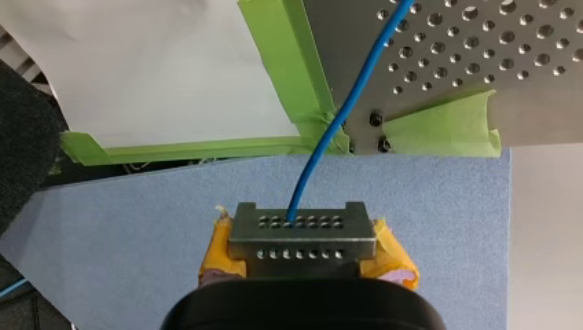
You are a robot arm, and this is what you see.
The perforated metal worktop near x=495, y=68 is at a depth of 28 centimetres.
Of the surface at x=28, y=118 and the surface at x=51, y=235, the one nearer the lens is the surface at x=28, y=118.
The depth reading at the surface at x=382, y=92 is 31 centimetres.
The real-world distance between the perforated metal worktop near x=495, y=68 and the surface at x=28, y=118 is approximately 42 centimetres.
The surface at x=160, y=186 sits 47 centimetres from the camera.
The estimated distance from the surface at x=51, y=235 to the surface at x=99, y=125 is 19 centimetres.
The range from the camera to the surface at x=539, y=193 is 46 centimetres.
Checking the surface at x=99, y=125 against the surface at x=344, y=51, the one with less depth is the surface at x=344, y=51.
